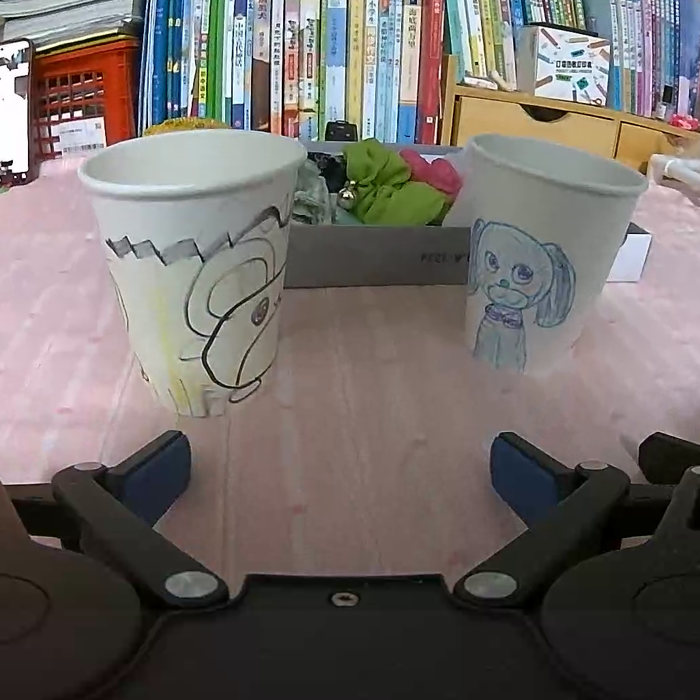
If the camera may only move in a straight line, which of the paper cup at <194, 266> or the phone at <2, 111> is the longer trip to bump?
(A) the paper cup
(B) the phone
(B)
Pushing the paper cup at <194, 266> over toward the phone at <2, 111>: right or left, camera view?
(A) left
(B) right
(A)
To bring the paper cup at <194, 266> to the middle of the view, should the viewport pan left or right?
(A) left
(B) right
(A)
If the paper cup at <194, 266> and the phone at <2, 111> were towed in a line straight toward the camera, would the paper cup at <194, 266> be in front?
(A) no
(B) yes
(B)
